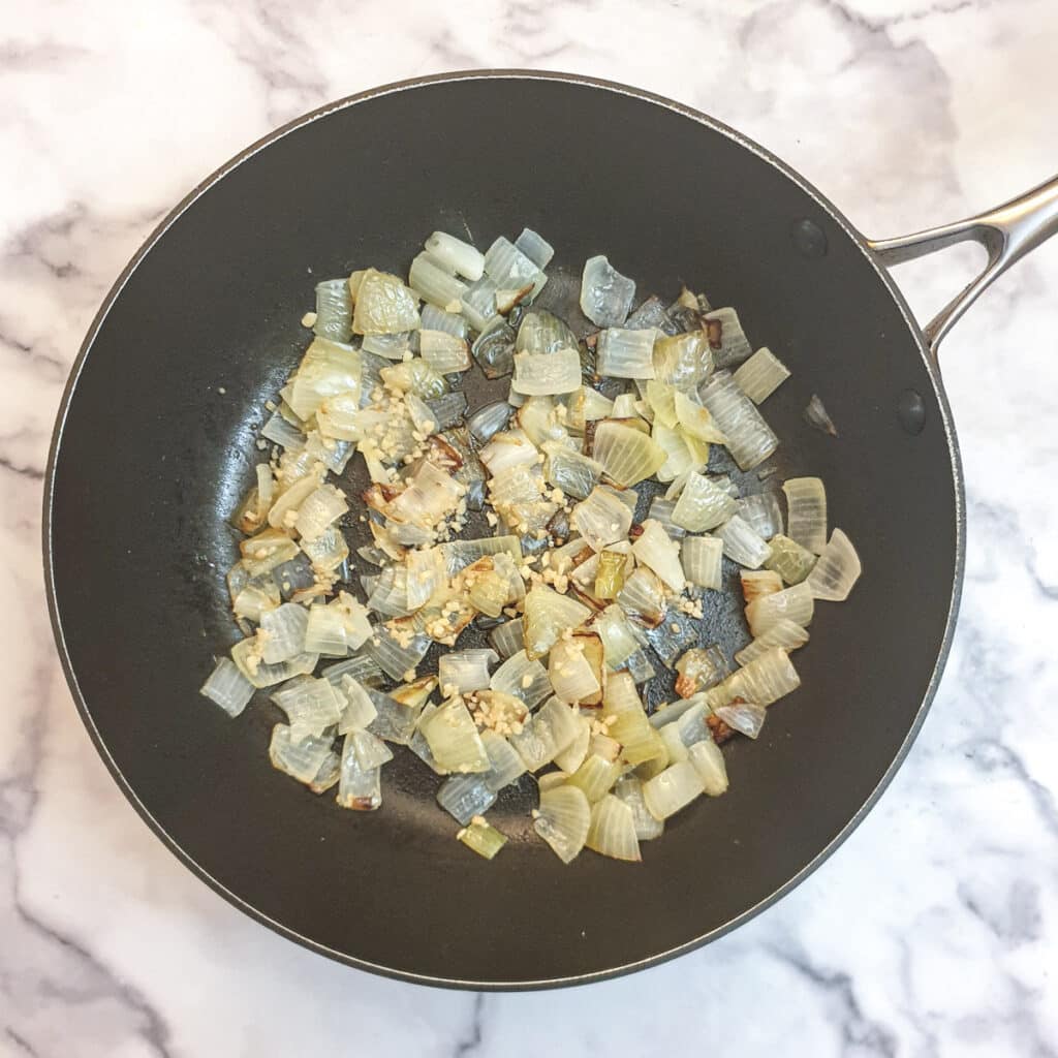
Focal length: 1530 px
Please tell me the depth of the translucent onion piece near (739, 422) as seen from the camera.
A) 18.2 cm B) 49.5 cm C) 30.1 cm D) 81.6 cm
B
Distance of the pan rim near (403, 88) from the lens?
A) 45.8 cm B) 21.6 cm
A
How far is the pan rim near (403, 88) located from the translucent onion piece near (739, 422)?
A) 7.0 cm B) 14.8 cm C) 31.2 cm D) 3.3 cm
B
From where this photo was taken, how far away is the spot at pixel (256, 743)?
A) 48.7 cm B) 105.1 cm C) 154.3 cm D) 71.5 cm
A
